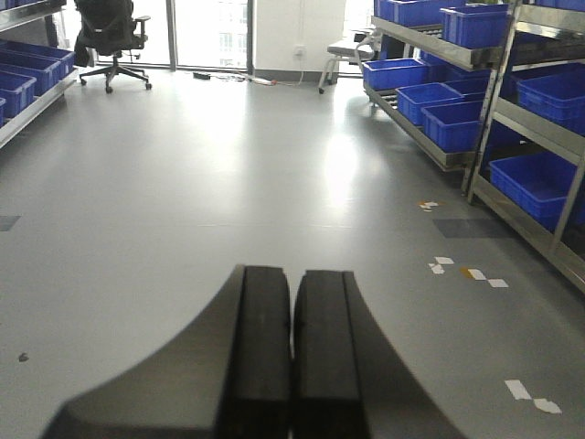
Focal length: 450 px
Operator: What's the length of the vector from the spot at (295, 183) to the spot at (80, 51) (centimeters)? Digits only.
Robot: 267.1
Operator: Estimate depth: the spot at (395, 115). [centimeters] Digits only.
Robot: 325.0
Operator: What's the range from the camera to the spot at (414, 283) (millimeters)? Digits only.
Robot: 1757
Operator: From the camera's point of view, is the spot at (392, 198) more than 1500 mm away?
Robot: Yes.
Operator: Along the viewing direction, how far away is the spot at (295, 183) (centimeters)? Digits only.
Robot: 254.2
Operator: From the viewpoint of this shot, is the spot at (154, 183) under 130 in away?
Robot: Yes.
